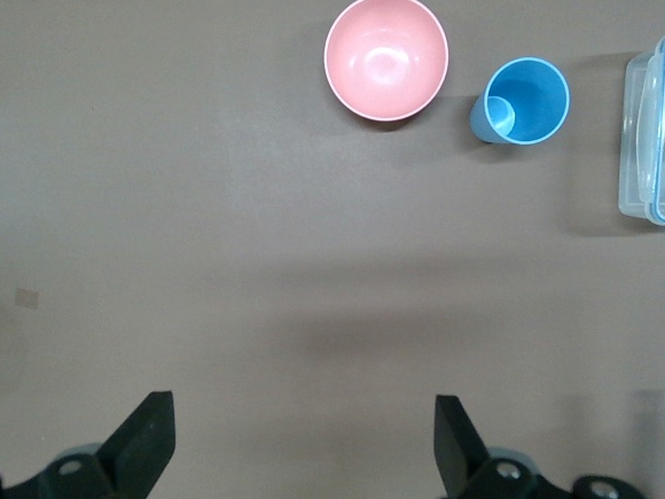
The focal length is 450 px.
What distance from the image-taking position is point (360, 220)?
555 mm

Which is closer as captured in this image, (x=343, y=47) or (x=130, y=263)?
(x=343, y=47)

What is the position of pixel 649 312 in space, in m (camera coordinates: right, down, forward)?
(0.403, 0.080, 0.556)

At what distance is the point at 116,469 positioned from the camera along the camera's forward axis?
0.375 ft

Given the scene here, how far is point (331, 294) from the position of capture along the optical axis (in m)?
0.567

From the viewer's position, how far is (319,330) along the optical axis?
1.880 feet

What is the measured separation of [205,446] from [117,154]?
15.71 inches

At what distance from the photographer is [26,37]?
543 mm

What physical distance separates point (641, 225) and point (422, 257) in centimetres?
27.5

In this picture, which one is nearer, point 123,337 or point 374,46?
point 374,46

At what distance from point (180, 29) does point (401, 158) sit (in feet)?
1.026

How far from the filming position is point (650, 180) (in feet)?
1.553

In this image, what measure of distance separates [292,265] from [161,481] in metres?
0.349

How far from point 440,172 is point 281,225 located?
208 millimetres

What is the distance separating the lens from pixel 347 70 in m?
0.515

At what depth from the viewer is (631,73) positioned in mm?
516

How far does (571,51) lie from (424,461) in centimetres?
55.0

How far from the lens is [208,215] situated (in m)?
0.561

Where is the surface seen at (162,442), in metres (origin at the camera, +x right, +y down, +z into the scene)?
(-0.054, 0.061, 0.142)

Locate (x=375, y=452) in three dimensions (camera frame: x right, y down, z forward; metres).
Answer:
(0.057, 0.269, 0.590)
